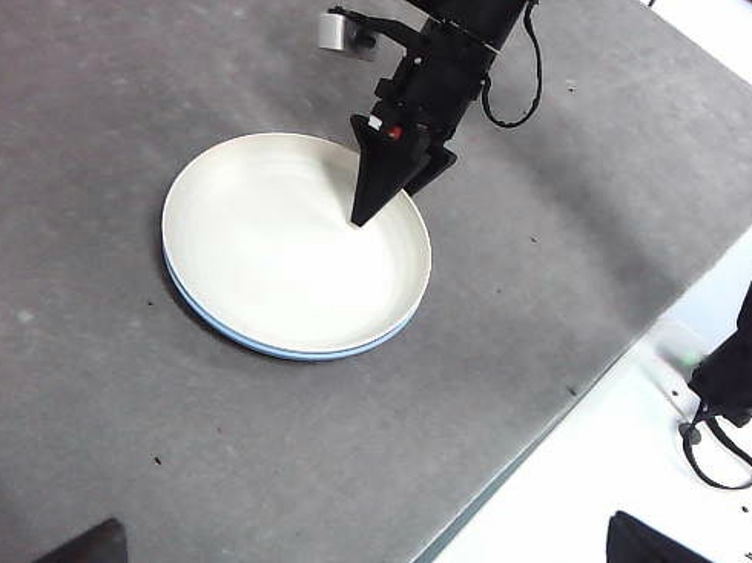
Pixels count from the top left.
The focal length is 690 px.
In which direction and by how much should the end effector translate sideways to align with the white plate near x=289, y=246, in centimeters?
Left 6.4 cm
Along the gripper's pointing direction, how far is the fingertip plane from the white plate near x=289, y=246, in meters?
0.441 m
